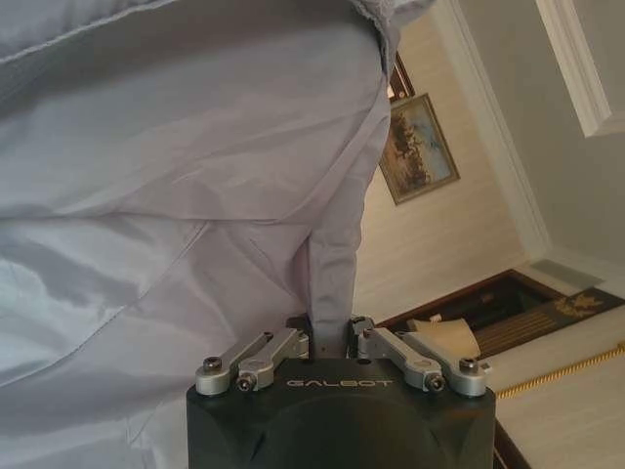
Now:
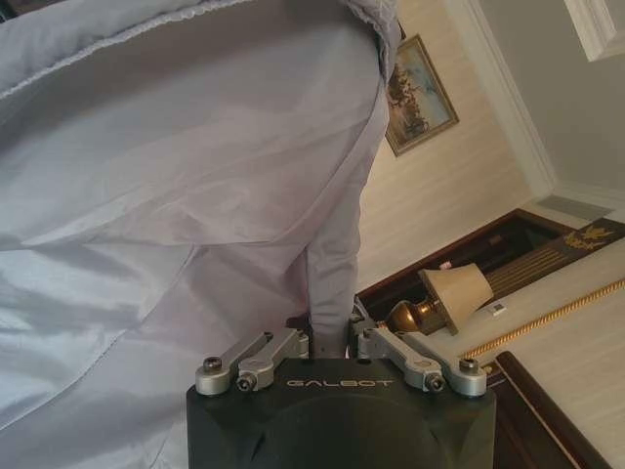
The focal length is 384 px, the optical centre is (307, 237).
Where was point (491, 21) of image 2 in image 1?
[497, 89]
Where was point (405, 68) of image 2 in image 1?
[412, 123]
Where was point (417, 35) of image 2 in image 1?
[426, 94]
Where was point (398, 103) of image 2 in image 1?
[403, 154]
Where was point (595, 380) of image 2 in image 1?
[577, 454]
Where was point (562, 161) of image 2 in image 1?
[556, 227]
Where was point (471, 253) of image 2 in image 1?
[462, 309]
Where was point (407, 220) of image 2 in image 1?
[401, 268]
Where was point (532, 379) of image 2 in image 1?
[513, 446]
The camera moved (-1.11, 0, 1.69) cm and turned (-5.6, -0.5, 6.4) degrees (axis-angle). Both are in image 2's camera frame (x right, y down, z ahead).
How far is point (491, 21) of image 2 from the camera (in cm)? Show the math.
Match in image 1: (497, 89)
Lens distortion: small
Without the rotation = (497, 89) rotated by (5.6, 0.5, -6.4) degrees = (489, 21)
Disparity in x = 489 - 491 = -2 px, too small to triangulate
Depth by eye ≈ 302.5 cm
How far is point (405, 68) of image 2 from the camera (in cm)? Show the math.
Match in image 1: (412, 123)
Lens distortion: small
Without the rotation = (412, 123) rotated by (5.6, 0.5, -6.4) degrees = (403, 69)
Disparity in x = 403 - 405 = -2 px, too small to triangulate
Depth by eye ≈ 324.1 cm
